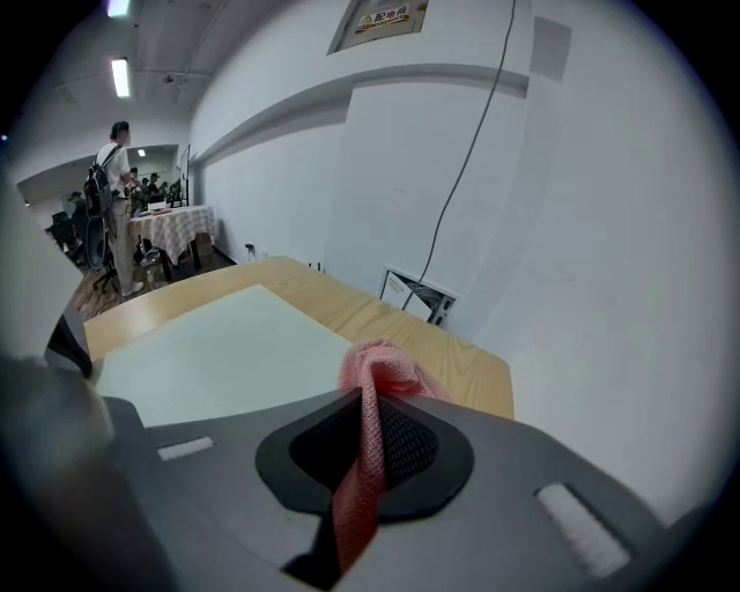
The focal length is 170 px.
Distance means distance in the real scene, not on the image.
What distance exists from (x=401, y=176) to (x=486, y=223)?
32.6 centimetres

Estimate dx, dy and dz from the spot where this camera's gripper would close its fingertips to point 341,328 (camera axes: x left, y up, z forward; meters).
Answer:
(0.036, 0.011, 0.152)

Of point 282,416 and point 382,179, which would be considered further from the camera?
point 382,179

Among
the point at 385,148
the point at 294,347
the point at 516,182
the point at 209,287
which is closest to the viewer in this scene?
the point at 294,347

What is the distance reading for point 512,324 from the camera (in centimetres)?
31.2

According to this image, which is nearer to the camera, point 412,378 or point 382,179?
point 412,378

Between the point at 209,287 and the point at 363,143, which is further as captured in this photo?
the point at 363,143

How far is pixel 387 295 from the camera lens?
0.721 meters

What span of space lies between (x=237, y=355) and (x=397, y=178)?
672mm

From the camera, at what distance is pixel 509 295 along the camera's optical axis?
401mm

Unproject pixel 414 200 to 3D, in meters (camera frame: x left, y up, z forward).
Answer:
(-0.152, 0.346, 0.544)

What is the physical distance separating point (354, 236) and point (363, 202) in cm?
14.5

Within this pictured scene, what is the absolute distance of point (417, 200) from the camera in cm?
53.8

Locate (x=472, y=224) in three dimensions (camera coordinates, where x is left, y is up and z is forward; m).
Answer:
(-0.315, 0.235, 0.470)

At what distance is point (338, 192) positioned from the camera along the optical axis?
0.683m

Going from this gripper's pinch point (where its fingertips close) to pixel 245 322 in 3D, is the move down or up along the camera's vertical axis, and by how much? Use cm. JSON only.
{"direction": "up", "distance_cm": 3.3}

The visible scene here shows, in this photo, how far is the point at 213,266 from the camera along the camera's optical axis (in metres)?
1.748

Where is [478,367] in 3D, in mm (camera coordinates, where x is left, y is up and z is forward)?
(-167, -103, 236)

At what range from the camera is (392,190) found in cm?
56.8

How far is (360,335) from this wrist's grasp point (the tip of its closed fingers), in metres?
0.147

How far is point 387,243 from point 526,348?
0.561 meters

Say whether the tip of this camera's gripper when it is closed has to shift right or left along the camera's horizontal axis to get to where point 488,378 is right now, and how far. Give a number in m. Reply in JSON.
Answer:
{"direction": "right", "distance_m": 0.183}

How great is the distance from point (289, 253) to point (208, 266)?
1594 millimetres

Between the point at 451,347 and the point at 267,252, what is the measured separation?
1498 millimetres

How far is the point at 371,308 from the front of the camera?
32.1 cm

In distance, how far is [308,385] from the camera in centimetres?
11.1

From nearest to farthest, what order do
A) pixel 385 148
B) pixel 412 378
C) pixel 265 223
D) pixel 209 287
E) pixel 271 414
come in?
pixel 271 414, pixel 412 378, pixel 209 287, pixel 385 148, pixel 265 223
